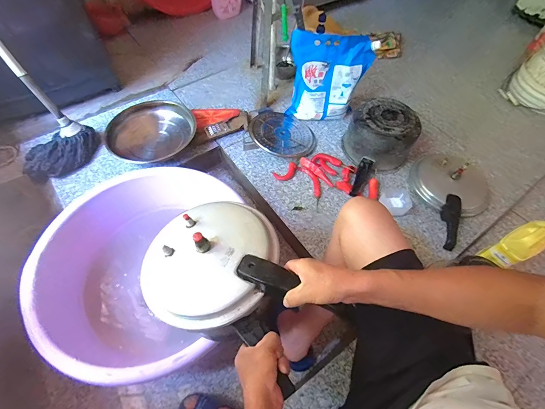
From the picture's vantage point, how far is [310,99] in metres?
1.073

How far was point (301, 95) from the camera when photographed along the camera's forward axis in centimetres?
109.5

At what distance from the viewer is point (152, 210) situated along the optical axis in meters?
0.921

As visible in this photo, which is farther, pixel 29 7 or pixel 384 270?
pixel 29 7

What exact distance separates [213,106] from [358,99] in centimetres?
64.4

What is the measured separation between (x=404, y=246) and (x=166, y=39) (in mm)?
1523

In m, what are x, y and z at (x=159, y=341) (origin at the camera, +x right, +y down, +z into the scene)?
(-0.352, 0.426, 0.875)

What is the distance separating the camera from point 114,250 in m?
0.871

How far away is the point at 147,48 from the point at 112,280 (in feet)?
3.741

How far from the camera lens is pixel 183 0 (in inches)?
58.36

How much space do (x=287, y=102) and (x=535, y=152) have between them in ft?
3.388

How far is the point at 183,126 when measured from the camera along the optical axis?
107.7cm

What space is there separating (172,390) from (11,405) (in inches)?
14.01

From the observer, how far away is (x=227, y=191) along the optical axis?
0.853 meters

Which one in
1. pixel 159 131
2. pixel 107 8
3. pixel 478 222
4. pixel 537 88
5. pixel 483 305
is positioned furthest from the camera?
pixel 107 8

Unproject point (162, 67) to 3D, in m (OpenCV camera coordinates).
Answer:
(-0.524, -0.652, 1.343)

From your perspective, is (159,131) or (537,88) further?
(537,88)

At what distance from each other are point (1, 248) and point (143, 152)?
1.693 feet

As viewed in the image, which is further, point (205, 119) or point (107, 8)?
point (107, 8)

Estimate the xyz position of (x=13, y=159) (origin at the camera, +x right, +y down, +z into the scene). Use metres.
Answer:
(-0.989, -0.172, 1.074)

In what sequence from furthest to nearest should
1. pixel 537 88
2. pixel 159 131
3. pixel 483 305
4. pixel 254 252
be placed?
1. pixel 537 88
2. pixel 159 131
3. pixel 254 252
4. pixel 483 305

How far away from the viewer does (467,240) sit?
0.914 meters

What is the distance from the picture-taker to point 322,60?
982mm
